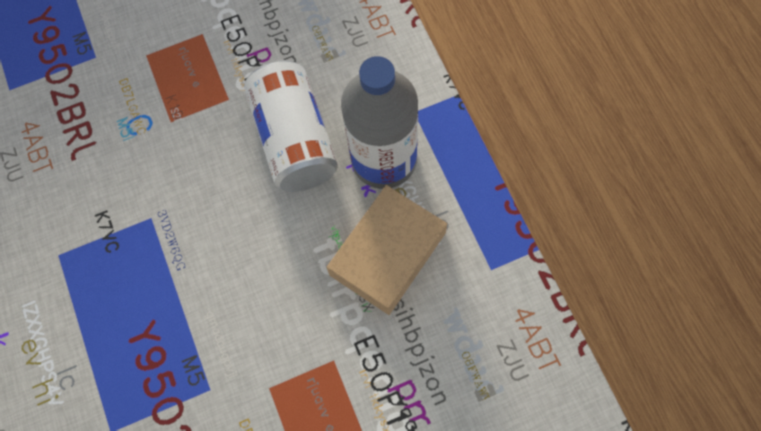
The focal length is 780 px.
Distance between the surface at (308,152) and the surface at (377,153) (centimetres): 7.5
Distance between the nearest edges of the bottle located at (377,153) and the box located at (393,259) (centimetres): 0.8
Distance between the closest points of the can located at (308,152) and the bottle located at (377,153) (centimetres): 1.5
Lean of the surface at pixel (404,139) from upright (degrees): 0
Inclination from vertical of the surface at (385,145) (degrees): 0
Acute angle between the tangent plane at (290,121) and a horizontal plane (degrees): 2
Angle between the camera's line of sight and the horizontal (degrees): 71
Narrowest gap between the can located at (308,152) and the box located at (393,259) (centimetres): 5.2
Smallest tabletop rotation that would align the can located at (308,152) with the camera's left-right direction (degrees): 71
